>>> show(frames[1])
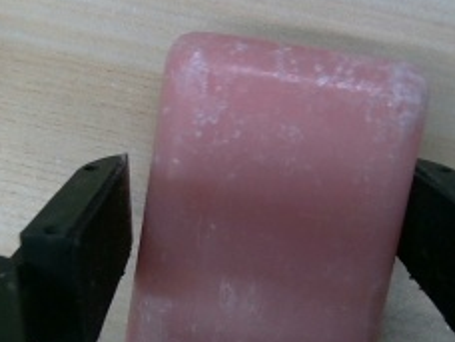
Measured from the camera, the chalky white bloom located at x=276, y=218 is 0.08 metres away.
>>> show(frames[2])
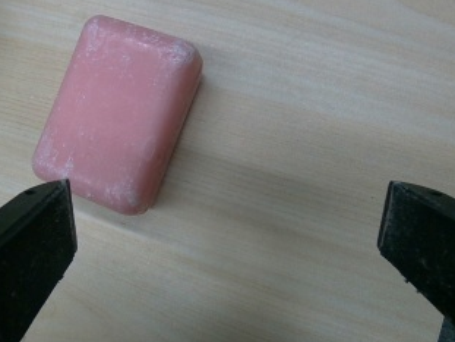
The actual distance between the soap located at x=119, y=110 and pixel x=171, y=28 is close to 0.06 metres.
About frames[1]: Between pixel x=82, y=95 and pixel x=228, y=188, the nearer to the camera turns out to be pixel x=228, y=188.
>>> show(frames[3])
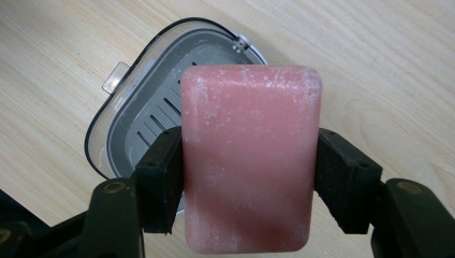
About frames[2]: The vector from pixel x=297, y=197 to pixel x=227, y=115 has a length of 0.05 metres.
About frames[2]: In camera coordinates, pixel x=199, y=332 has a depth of 0.15 metres.
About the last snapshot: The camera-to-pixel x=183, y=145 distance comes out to 0.08 metres.
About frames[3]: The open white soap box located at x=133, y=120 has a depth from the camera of 0.17 metres.
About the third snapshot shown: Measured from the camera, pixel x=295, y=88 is 0.08 metres away.
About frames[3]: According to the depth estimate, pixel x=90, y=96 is 0.20 metres from the camera.
